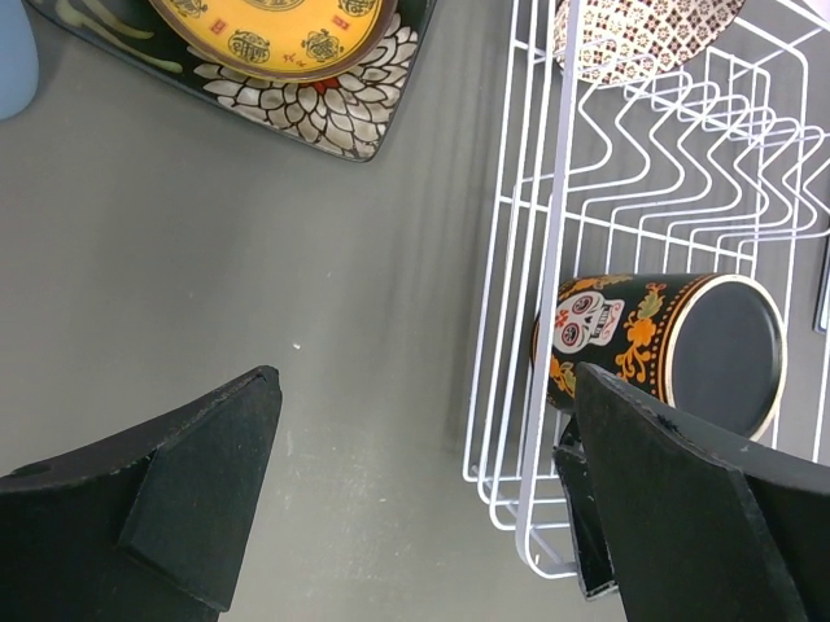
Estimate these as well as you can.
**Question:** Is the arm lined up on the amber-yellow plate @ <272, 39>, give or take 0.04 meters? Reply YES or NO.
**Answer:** NO.

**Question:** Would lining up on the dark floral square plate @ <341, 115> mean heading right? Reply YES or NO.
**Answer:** NO.

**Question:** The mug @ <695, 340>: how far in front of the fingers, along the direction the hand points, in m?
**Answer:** About 0.078 meters, forward only.

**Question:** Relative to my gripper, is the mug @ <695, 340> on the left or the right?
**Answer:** The answer is right.

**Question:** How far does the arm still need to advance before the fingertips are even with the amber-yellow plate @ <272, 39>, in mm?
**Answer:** 229 millimeters or so.

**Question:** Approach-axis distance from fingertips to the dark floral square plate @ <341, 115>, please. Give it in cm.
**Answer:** About 20.8 centimeters.

